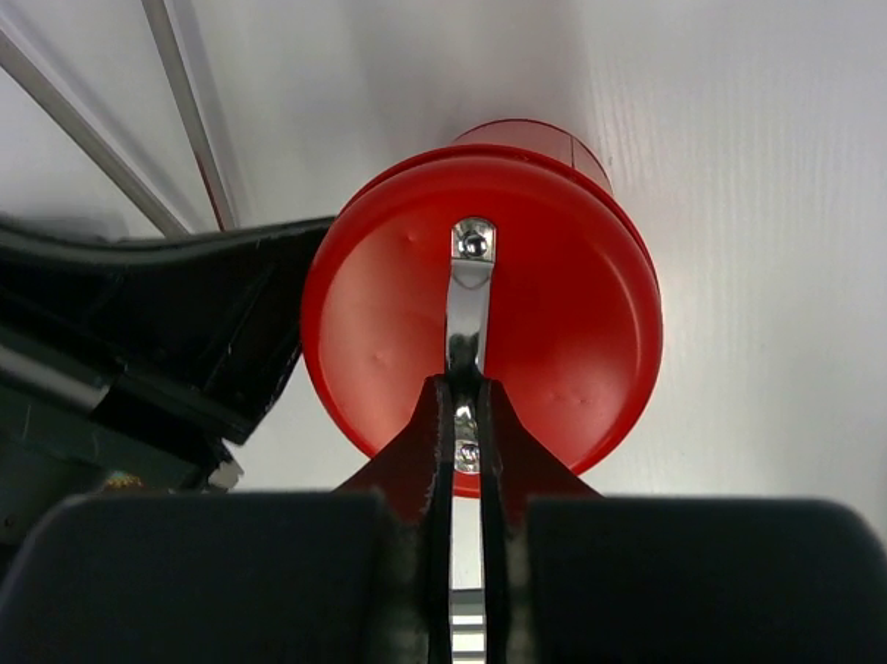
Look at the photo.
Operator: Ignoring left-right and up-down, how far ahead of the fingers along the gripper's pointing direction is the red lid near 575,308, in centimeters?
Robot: 2.2
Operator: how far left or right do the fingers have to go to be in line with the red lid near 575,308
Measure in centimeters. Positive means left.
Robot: -2.9
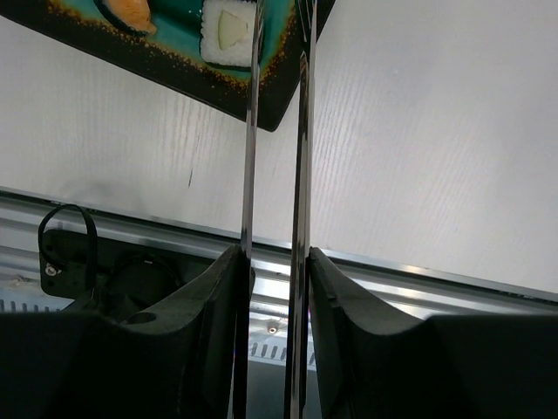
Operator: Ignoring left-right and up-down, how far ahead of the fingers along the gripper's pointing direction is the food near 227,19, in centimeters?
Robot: 15.5
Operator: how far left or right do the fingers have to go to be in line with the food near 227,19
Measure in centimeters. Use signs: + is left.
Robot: 3.3
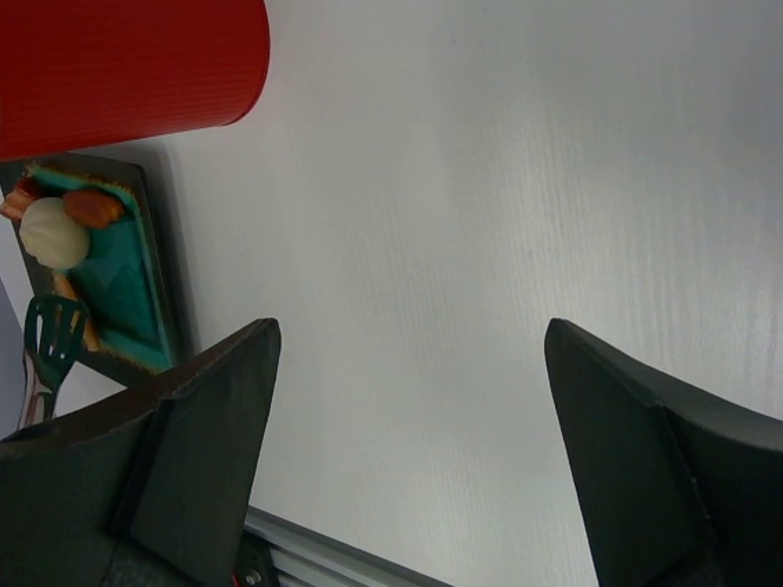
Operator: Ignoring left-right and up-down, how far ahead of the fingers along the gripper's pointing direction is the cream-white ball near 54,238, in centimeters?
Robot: 20.4
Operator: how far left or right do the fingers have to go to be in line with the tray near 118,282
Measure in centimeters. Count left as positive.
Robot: 24.2
